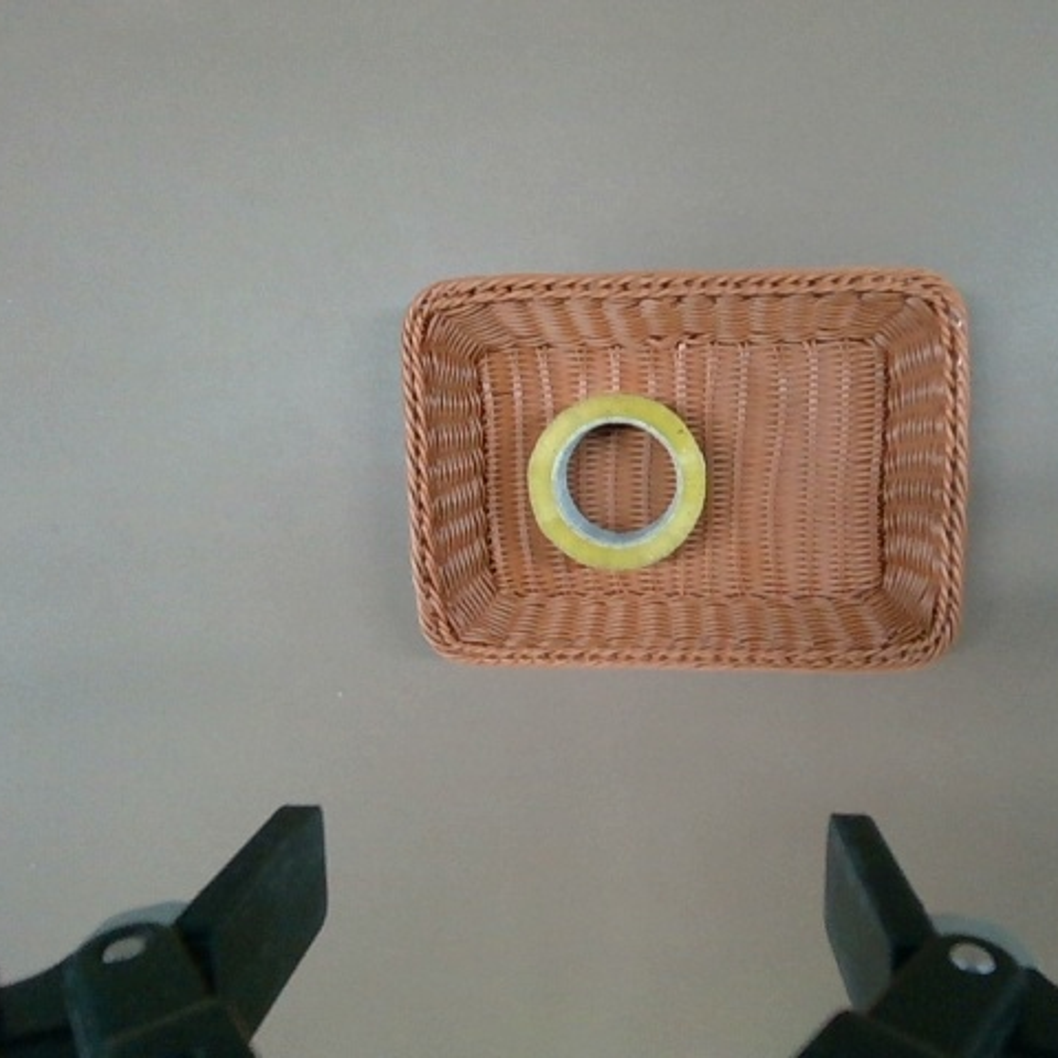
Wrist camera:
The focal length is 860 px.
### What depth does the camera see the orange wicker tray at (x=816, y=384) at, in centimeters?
56.8 centimeters

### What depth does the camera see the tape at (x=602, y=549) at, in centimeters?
55.0 centimeters

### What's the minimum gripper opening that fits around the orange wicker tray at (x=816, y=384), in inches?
9.6 inches

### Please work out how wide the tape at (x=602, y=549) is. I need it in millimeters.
110 millimeters

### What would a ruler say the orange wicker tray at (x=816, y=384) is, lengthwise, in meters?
0.345 meters

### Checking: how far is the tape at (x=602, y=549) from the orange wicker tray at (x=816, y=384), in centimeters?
18.0 centimeters

